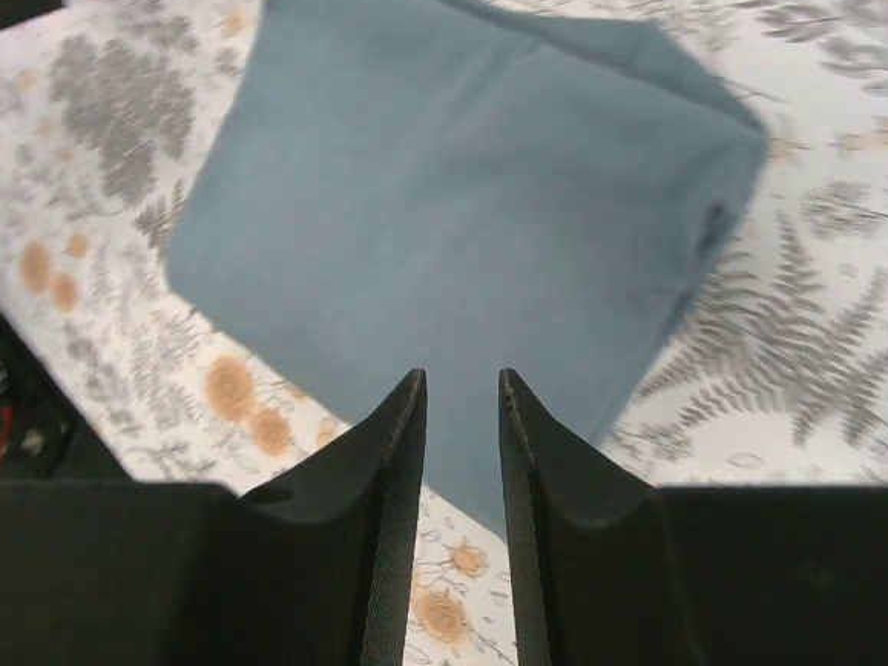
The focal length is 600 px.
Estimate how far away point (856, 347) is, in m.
0.238
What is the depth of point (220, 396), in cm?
38.4
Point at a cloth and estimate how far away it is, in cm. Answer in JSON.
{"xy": [457, 189], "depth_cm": 30.5}
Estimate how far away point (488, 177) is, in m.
0.298
